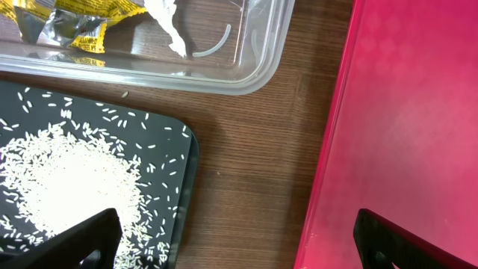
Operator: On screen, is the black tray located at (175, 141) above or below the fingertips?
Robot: above
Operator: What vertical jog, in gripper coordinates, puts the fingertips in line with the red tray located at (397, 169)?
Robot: down 6.4 cm
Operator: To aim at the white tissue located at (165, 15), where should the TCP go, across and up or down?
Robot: left 5.5 cm; up 7.4 cm
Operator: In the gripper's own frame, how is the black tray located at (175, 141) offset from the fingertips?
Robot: left 5.6 cm; down 2.6 cm; forward 11.8 cm
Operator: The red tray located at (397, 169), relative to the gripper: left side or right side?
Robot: right
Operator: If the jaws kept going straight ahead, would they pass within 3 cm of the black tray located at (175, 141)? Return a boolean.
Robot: false
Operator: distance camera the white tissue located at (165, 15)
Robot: 18.1 cm
